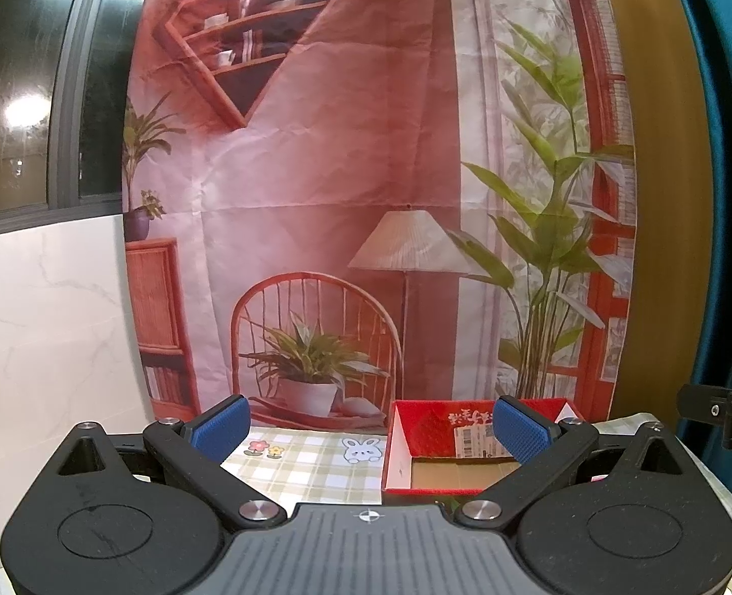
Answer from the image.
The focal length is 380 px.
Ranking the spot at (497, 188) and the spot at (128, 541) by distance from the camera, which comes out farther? spot at (497, 188)
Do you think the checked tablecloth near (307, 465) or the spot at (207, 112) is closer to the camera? checked tablecloth near (307, 465)
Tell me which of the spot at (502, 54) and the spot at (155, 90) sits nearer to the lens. spot at (502, 54)
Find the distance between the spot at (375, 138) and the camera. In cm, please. 68.7
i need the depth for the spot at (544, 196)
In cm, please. 64.3
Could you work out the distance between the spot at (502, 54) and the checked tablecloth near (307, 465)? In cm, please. 86.9
